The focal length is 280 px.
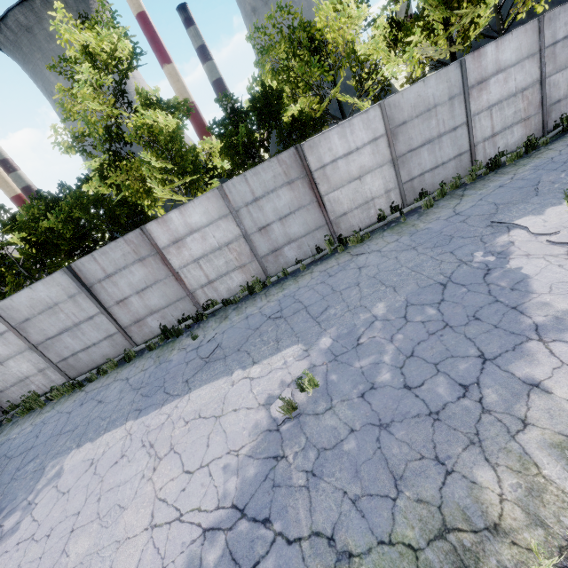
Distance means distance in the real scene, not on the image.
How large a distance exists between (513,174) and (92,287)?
48.1 feet

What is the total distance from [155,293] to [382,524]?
950 cm

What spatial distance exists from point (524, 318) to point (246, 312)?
7037 mm

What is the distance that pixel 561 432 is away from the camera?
3.36m

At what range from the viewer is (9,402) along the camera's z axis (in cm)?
1093

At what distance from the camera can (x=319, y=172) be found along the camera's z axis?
31.3 ft

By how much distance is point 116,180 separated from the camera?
36.0 feet

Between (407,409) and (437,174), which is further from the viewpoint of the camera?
(437,174)

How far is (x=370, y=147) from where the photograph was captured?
9.53 m

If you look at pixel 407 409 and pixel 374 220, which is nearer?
pixel 407 409

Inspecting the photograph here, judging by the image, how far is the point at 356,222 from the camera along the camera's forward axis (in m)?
10.6

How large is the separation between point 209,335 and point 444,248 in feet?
23.9

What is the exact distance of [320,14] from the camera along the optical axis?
43.4 feet

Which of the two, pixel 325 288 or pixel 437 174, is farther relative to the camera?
pixel 437 174

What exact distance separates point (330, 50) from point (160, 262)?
45.5 feet

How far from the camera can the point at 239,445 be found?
5.19 meters

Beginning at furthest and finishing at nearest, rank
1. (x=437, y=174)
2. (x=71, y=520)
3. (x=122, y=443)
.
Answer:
(x=437, y=174), (x=122, y=443), (x=71, y=520)

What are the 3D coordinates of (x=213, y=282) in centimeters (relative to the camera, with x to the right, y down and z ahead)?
(-263, -5, 1059)

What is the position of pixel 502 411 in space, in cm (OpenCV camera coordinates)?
(293, 171, 381)

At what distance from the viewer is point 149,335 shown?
10930mm

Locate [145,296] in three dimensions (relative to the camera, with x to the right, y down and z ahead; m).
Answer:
(-5.05, 0.47, 10.39)

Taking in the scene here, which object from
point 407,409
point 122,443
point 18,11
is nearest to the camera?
point 407,409

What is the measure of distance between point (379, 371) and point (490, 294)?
8.88 feet
